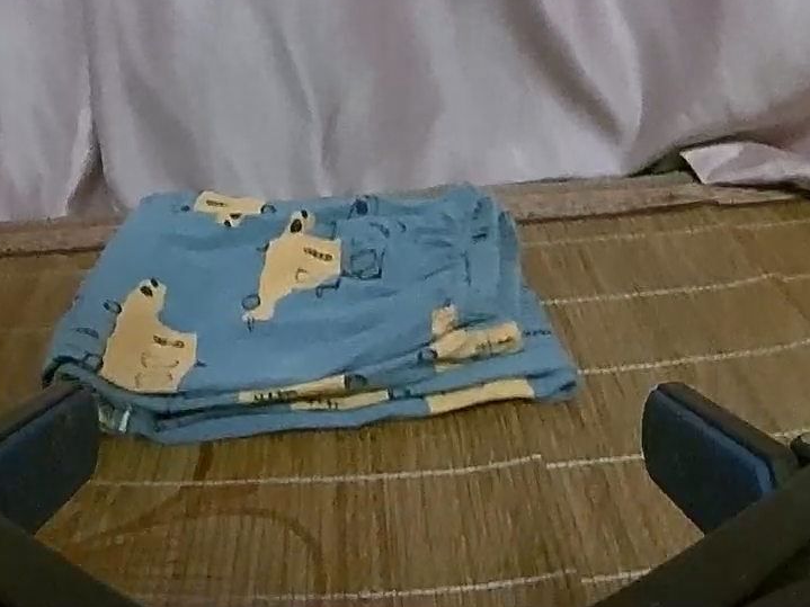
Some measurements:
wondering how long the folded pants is 21 cm
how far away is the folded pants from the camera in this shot 38 cm
